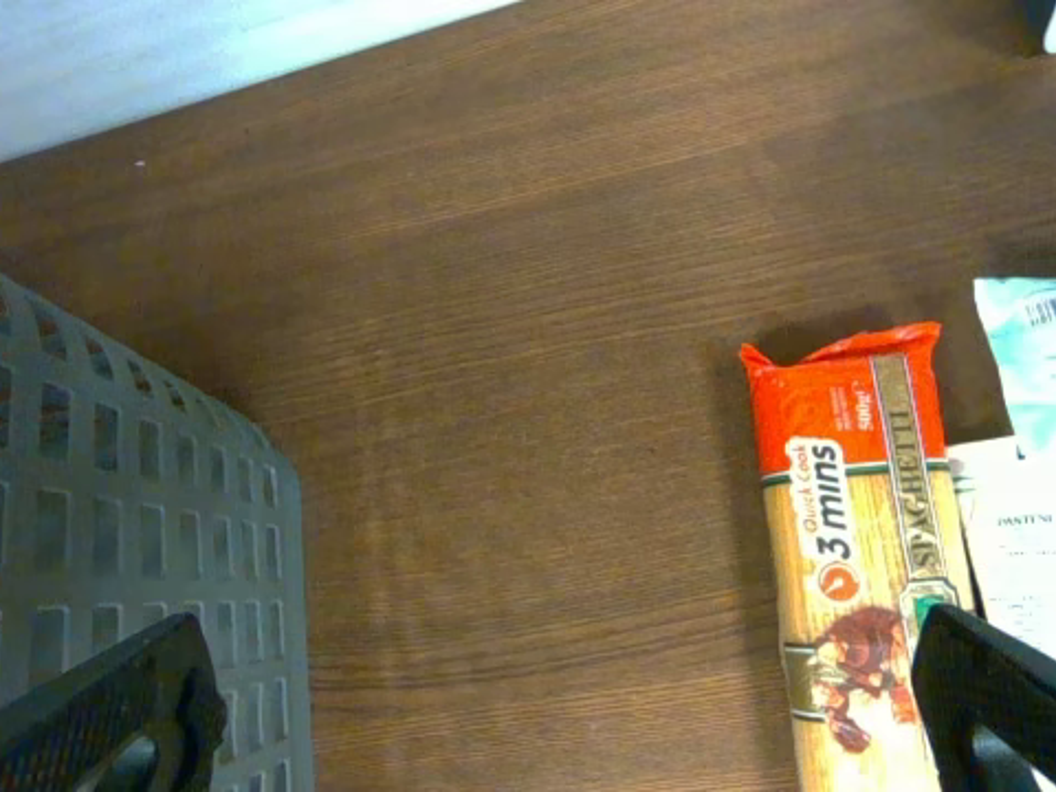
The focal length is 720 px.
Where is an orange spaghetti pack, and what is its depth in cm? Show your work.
Pixel: (856, 474)
Edges: (777, 576), (962, 552)
Span in the image = sqrt((962 - 777)^2 + (576 - 552)^2) = 187 px
Physical span: about 8.0 cm
Depth = focal length * physical span / span in the image = 720 * 8.0 / 187 = 30.8 cm
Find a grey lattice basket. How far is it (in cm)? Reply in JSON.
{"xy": [84, 498], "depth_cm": 23.2}
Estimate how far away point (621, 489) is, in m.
0.379
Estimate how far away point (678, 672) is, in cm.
35.1
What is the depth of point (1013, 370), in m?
0.328
